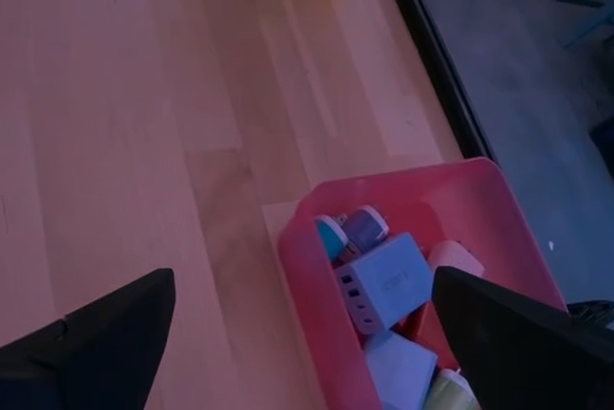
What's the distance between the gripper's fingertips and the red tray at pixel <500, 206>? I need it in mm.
The fingertips are 268mm from the red tray at pixel <500, 206>.
